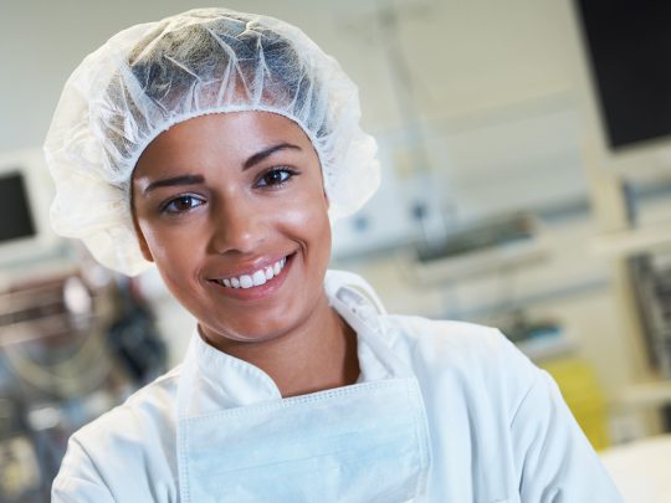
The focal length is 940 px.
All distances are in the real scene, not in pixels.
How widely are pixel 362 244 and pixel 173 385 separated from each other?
86.8 inches

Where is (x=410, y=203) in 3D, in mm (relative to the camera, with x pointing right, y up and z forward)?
(261, 168, 3275)

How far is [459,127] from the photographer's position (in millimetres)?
3292

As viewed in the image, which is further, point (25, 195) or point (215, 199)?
point (25, 195)

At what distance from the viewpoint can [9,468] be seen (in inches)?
115

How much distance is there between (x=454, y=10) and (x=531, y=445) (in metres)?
2.48

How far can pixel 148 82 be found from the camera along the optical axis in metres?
0.98

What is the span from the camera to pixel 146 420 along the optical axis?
1030mm

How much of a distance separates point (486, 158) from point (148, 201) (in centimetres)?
244

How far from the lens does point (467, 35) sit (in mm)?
3283

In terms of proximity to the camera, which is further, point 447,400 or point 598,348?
point 598,348

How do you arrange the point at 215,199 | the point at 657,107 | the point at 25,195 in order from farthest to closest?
1. the point at 25,195
2. the point at 657,107
3. the point at 215,199

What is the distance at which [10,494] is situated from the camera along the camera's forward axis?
2937mm

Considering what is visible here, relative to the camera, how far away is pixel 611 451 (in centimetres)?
181

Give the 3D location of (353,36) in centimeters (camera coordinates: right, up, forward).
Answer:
(6, 74, 323)

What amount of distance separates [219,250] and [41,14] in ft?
8.36

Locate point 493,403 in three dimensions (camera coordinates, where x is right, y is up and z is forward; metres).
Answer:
(0.18, -0.17, 1.06)

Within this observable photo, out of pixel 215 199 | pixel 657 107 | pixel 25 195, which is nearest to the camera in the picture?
pixel 215 199

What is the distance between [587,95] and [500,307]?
4.02 ft

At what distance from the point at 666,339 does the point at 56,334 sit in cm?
183

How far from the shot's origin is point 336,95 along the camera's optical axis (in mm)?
1100

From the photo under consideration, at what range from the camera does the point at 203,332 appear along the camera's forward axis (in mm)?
1076
